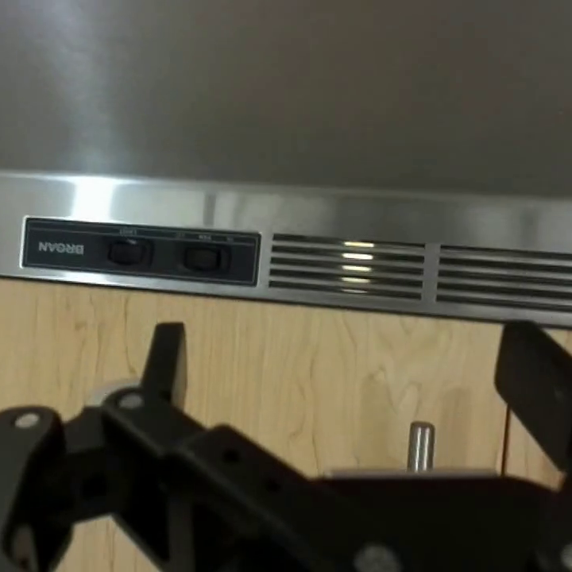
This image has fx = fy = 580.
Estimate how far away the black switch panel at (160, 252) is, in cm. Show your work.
Physical span ≈ 14.3 cm
Edge pixels: (23, 243), (257, 260)
Apparent span = √((257 − 23)² + (260 − 243)²) = 235 px
Depth = focal length × physical span / apparent span = 580 × 14.3 / 235 = 35.3 cm
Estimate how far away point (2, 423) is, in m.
0.10
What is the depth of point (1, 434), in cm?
10.3
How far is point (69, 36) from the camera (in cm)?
23.8
